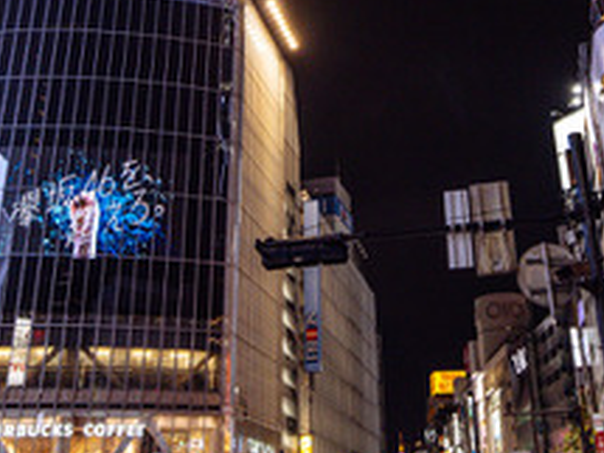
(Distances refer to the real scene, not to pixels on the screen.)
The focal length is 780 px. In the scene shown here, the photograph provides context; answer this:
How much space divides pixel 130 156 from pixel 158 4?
1544 cm

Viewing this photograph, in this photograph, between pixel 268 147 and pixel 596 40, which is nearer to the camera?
pixel 596 40

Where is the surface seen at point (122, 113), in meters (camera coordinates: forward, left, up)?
(60.92, 14.31, 8.97)

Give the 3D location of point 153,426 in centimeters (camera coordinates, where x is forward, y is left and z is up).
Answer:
(5302, 1009, -1325)

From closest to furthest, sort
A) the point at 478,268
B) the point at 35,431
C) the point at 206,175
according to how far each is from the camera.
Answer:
1. the point at 478,268
2. the point at 35,431
3. the point at 206,175

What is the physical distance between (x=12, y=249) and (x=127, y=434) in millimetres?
15778

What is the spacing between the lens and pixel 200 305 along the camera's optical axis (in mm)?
57919

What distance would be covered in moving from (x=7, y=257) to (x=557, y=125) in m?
54.0

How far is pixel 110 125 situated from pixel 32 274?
13.0 meters

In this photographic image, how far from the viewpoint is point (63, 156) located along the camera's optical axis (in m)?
58.4

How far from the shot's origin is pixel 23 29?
207ft

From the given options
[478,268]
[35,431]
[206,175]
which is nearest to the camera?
[478,268]

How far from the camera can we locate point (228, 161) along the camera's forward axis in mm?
63443

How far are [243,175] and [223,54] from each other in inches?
445

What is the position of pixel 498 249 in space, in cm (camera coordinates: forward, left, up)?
(1096, -269, -29)

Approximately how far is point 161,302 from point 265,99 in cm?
2519

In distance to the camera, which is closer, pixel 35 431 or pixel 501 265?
pixel 501 265

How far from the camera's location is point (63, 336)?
53.9m

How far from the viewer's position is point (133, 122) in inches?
2397

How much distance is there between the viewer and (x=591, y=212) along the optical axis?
11240mm

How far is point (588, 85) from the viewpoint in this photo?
67.0 meters

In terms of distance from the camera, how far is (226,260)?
60168 mm

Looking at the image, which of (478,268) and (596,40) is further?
(596,40)
